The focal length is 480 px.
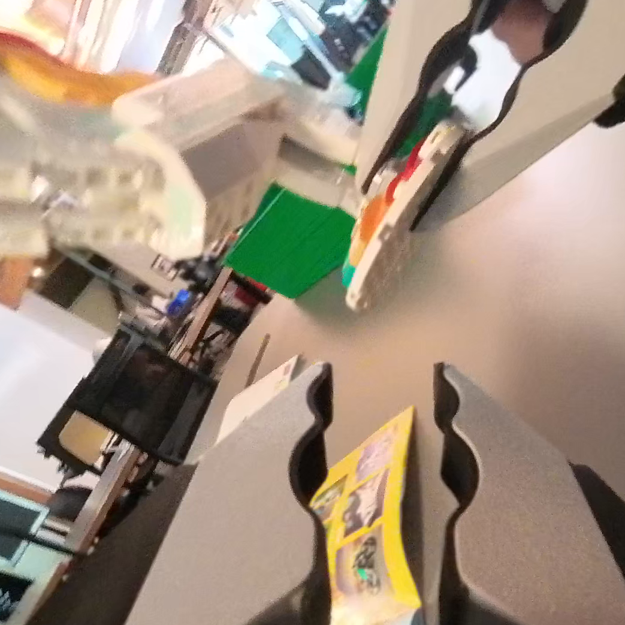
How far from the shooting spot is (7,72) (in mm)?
135

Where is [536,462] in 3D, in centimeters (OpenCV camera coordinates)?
(4.4, 3.0, 8.5)

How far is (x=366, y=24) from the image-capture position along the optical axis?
5.516 m

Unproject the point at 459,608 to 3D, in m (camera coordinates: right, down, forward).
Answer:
(0.022, 0.046, 0.064)

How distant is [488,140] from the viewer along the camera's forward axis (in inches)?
5.58

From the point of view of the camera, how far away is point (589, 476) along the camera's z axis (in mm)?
80

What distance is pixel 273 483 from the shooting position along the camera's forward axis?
0.285 feet

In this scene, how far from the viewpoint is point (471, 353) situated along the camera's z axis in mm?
257

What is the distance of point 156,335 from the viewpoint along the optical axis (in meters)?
5.098

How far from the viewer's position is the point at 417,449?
0.801ft

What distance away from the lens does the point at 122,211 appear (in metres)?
0.133
